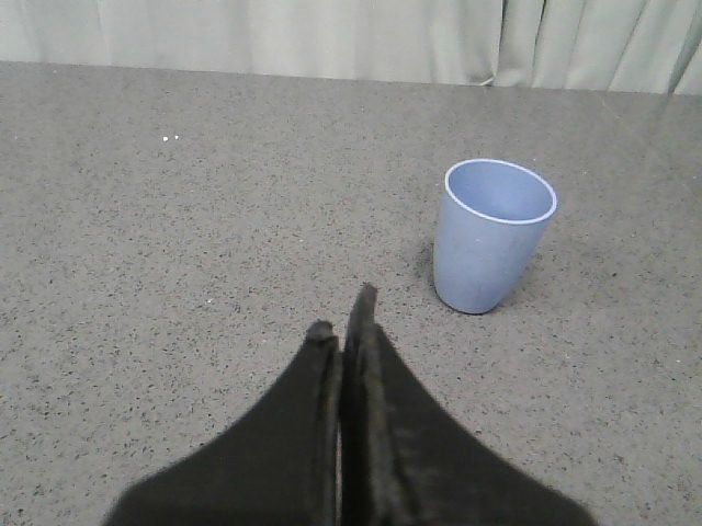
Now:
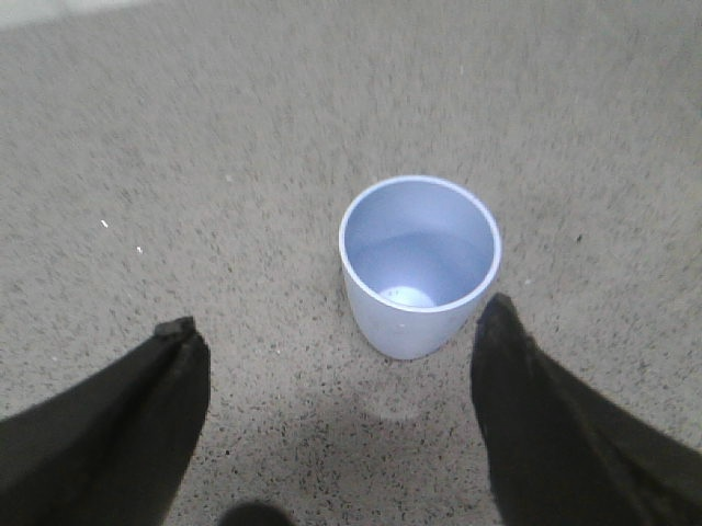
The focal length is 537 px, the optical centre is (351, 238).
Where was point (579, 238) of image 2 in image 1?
[614, 274]
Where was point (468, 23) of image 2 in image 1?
[543, 137]
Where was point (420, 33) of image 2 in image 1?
[505, 135]
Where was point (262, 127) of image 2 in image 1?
[378, 161]
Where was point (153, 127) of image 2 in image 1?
[300, 145]
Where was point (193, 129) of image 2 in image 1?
[328, 152]
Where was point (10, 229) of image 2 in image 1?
[189, 177]
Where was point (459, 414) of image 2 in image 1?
[501, 355]
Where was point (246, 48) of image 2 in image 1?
[375, 117]
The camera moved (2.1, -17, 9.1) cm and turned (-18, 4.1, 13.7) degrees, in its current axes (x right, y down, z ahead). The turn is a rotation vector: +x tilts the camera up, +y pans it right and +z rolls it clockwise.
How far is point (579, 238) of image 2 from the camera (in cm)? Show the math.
Match in image 1: (614, 274)
Lens distortion: small
Without the rotation = (614, 274) rotated by (18, -4.1, -13.7) degrees = (560, 45)
Parallax in y = 45 - 238 = -193 px
Pixels from centre = 45 - 238 = -193 px
Depth = (focal length * move down - pixels from centre * move ahead) / parallax = (537 * (-17) - (-193) * 9.1) / (-193) = (-9129 - (-1756.3)) / (-193) = -7372.7 / (-193) = 38.2 cm
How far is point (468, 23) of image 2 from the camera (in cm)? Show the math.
Match in image 1: (543, 137)
Lens distortion: small
Without the rotation = (543, 137) rotated by (18, -4.1, -13.7) degrees = (469, -95)
Parallax in y = -95 - 23 = -118 px
Pixels from centre = -95 - 238 = -333 px
Depth = (focal length * move down - pixels from centre * move ahead) / parallax = (537 * (-17) - (-333) * 9.1) / (-118) = (-9129 - (-3030.3)) / (-118) = -6098.7 / (-118) = 51.7 cm
